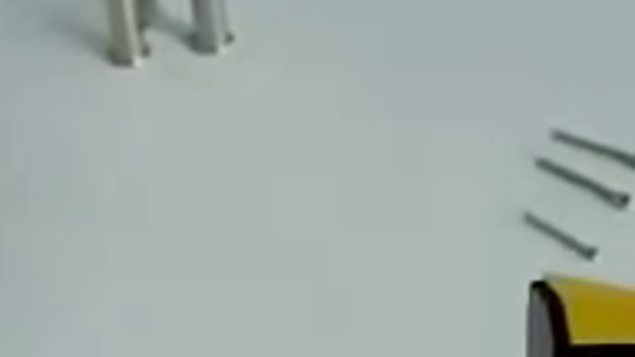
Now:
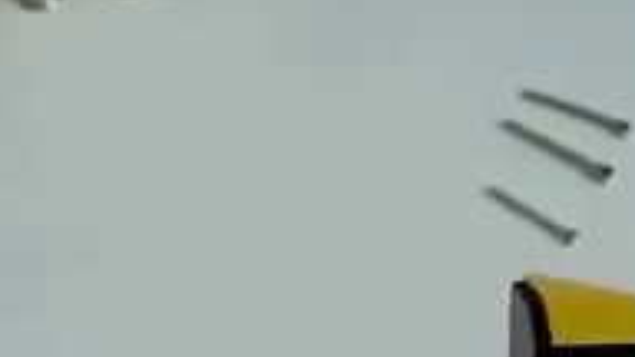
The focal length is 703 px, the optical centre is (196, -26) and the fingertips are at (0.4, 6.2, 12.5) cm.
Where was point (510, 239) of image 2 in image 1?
[536, 260]
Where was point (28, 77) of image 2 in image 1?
[109, 129]
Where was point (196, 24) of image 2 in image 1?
[263, 83]
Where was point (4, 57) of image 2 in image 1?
[89, 111]
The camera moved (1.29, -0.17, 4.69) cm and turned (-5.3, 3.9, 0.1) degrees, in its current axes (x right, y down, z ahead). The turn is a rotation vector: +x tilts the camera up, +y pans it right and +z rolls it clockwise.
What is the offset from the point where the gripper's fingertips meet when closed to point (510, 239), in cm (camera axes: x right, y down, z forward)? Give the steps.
Match in image 1: (536, 260)
Lens distortion: too large to triangulate
Depth ≈ 21.9 cm
Right of the camera ≈ 11.2 cm
Down from the camera ≈ 9.4 cm
Offset = (right, down, depth) − fingertips = (11.2, 9.4, 21.9) − (0.4, 6.2, 12.5) = (10.8, 3.2, 9.4) cm
Between the fingers? no
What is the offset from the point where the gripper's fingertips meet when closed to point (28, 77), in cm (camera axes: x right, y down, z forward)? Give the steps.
Match in image 1: (109, 129)
Lens distortion: too large to triangulate
Depth ≈ 31.1 cm
Right of the camera ≈ -7.6 cm
Down from the camera ≈ 4.7 cm
Offset = (right, down, depth) − fingertips = (-7.6, 4.7, 31.1) − (0.4, 6.2, 12.5) = (-8.0, -1.5, 18.6) cm
Between the fingers? no
